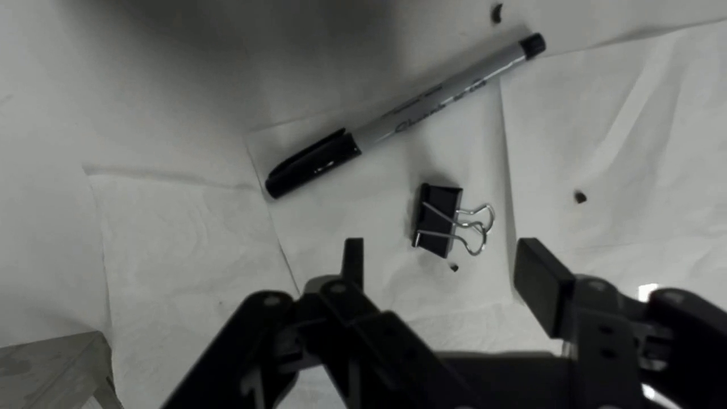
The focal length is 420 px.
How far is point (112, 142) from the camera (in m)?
0.21
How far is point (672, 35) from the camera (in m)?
0.18
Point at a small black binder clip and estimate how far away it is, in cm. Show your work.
Pixel: (438, 209)
Edges: (416, 215), (489, 231)
Apparent span = sqrt((489 - 416)^2 + (231 - 215)^2) = 75 px
Real span ≈ 3.9 cm
Distance from the camera = focal length * real span / apparent span = 420 * 3.9 / 75 = 21.8 cm
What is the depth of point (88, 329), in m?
0.25
